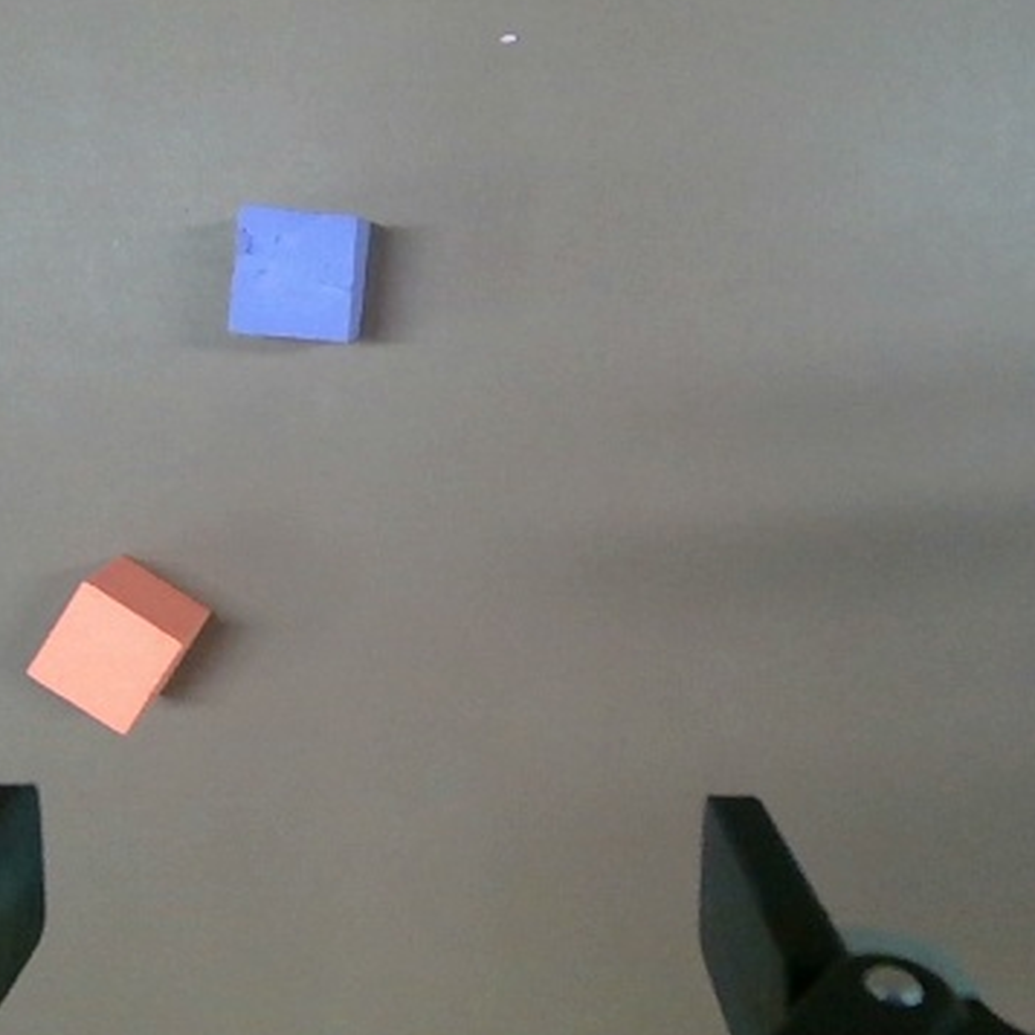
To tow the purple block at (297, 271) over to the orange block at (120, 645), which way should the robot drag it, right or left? Left.
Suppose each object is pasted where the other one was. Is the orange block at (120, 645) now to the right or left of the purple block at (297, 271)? Right.
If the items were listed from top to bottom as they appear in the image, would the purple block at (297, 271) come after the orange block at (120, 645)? No.
